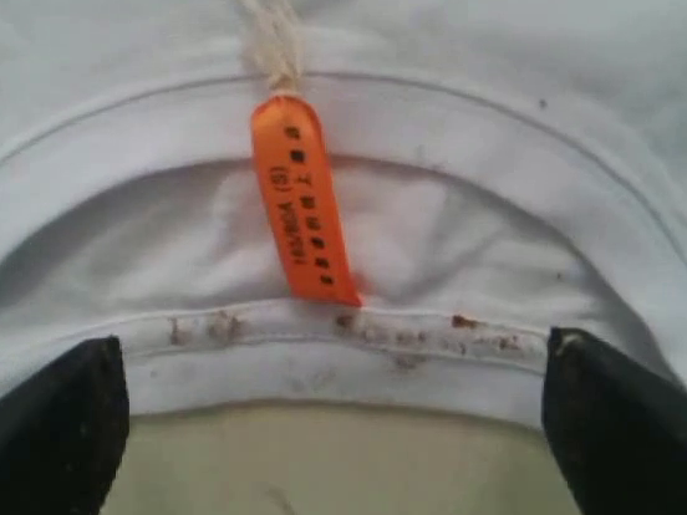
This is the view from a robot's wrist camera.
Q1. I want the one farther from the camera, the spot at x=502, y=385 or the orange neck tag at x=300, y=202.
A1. spot at x=502, y=385

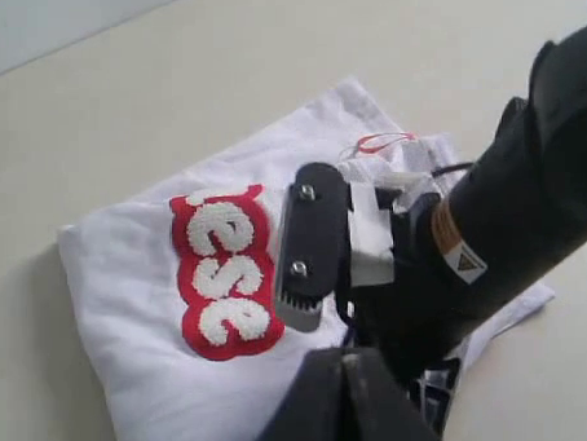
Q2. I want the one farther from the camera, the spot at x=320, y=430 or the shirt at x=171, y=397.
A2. shirt at x=171, y=397

